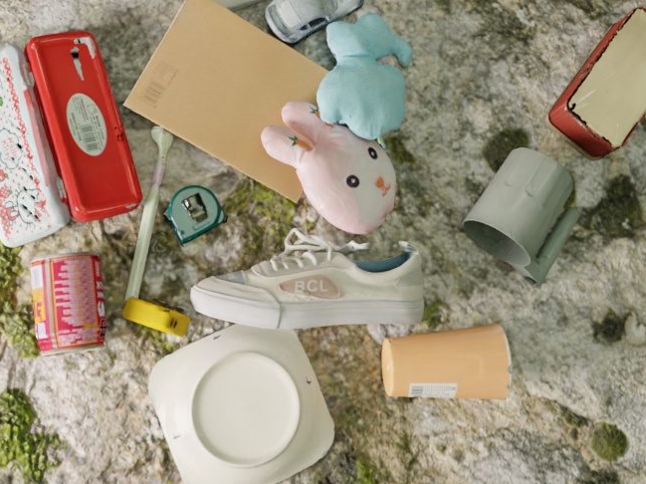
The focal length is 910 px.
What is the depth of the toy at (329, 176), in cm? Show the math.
Opposite edges: (281, 108), (388, 215)
Physical span ≈ 15.8 cm
Span in the image = √((388 - 281)² + (215 - 108)²) = 151 px
Distance from the camera = focal length · physical span / span in the image = 910 · 15.8 / 151 = 95.2 cm
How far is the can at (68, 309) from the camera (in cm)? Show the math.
Opposite edges: (68, 254), (68, 351)
Physical span ≈ 9.4 cm
Span in the image = 351 - 254 = 97 px
Distance from the camera = focal length · physical span / span in the image = 910 · 9.4 / 97 = 88.2 cm
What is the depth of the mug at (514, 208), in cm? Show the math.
Opposite edges: (559, 163), (497, 259)
Physical span ≈ 12.5 cm
Span in the image = √((559 - 497)² + (259 - 163)²) = 114 px
Distance from the camera = focal length · physical span / span in the image = 910 · 12.5 / 114 = 99.8 cm
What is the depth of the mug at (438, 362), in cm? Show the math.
Opposite edges: (381, 362), (511, 362)
Physical span ≈ 13.5 cm
Span in the image = 511 - 381 = 130 px
Distance from the camera = focal length · physical span / span in the image = 910 · 13.5 / 130 = 94.5 cm
